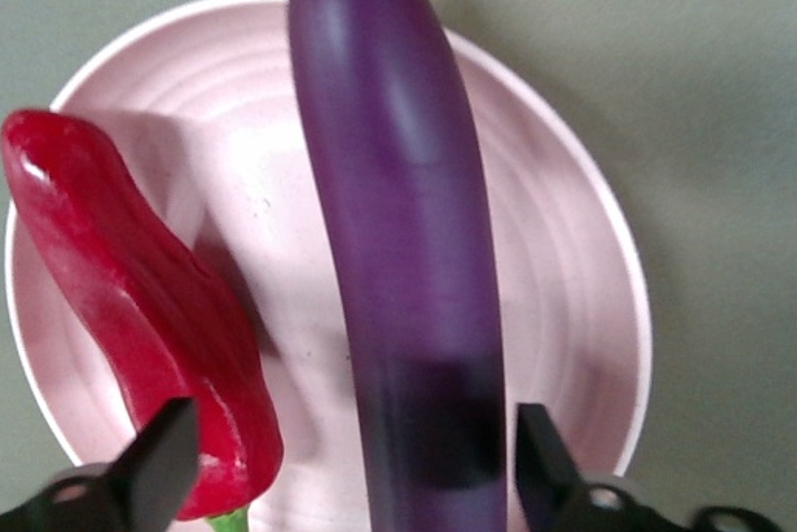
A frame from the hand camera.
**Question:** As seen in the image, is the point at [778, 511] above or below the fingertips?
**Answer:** below

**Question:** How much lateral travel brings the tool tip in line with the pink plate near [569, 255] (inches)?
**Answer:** right 2.3 inches

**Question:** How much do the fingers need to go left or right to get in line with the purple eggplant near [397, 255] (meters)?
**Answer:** right 0.011 meters

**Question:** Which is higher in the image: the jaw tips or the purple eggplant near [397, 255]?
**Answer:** the purple eggplant near [397, 255]

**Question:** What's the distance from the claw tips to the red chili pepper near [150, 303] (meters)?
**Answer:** 0.068 meters

